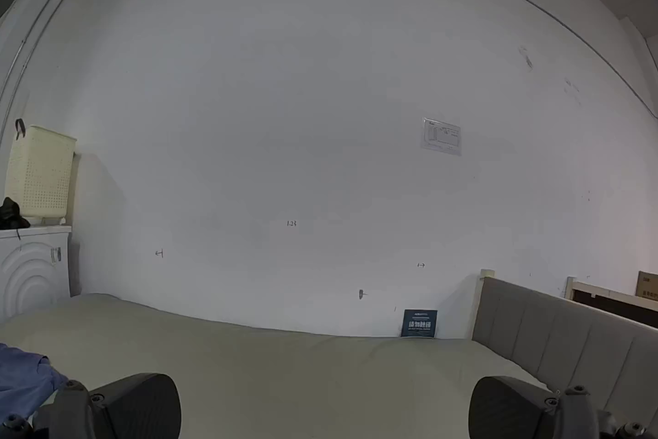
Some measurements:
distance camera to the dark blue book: 118 cm
